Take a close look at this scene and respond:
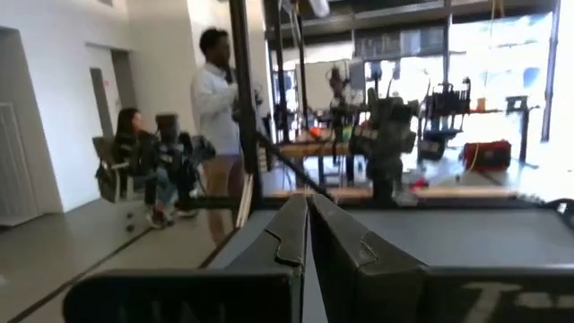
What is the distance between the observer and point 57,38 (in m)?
3.82

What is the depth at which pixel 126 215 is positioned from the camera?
364.8cm

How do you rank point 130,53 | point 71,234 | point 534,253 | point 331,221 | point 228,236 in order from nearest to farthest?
point 331,221, point 534,253, point 228,236, point 71,234, point 130,53

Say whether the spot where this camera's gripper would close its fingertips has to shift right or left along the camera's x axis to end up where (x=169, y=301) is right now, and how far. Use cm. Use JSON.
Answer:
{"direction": "left", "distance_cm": 2.5}

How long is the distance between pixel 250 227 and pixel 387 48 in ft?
13.49

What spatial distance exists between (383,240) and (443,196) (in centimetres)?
88.2

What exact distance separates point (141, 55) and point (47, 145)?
194.8cm

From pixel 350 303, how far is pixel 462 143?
14.956 ft

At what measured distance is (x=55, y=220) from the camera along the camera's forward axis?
3683 millimetres

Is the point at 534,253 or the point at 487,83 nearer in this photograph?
the point at 534,253

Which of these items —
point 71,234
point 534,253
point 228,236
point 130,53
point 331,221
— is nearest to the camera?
point 331,221

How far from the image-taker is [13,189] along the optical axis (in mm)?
3754

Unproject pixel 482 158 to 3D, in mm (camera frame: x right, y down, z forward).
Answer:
(2438, -56, 3594)

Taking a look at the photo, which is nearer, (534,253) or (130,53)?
(534,253)

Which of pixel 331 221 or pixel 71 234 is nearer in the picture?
pixel 331 221

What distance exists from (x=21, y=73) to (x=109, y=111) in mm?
1133

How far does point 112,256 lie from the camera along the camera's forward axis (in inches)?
100.82

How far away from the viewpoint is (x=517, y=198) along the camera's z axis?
0.78 metres

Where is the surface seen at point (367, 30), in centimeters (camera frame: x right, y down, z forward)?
(115.7, -188.0, 413.8)

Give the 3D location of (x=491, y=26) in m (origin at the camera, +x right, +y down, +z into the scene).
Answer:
(2.829, -1.869, 3.980)

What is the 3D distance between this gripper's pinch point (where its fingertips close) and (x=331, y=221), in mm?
28

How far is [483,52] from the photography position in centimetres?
405.1

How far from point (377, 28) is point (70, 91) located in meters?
4.33

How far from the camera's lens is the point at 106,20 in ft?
14.57

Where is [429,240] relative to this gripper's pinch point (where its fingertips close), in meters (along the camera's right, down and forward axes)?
(0.299, 0.148, 0.520)

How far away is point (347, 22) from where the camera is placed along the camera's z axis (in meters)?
4.13

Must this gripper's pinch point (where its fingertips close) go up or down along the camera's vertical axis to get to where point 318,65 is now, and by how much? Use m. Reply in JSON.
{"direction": "up", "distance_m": 0.967}
